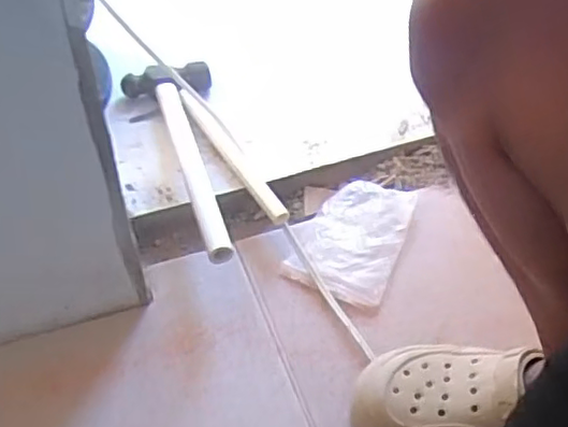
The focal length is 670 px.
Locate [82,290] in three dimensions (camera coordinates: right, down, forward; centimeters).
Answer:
(-18.6, 7.4, 64.2)

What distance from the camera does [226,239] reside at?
2.386 ft

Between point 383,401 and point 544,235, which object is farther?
point 383,401

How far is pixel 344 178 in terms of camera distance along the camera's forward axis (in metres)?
0.791

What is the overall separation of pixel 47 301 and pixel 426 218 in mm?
406

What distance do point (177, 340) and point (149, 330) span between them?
0.030 meters

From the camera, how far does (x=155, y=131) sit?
810mm

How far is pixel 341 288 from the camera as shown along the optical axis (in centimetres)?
70.5

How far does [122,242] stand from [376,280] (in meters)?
0.262

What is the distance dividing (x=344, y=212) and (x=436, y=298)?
0.143 m

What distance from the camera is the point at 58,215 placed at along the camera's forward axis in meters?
0.572

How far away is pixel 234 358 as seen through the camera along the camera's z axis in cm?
66.8

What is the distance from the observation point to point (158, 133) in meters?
0.813

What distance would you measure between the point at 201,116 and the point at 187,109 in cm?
2.3

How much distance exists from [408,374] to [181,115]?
40.5 cm

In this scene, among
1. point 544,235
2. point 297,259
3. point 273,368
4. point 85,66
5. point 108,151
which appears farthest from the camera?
point 297,259

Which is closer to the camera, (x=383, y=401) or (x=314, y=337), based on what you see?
(x=383, y=401)

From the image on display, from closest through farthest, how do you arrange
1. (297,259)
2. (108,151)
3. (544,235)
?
(544,235) → (108,151) → (297,259)

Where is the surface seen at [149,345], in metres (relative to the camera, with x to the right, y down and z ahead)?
(-0.131, 0.133, 0.674)

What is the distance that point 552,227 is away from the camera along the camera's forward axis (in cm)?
38.1

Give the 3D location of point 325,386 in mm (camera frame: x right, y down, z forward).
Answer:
(42, 170, 645)

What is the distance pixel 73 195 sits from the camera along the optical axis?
1.841ft

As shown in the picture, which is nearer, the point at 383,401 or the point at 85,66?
the point at 85,66
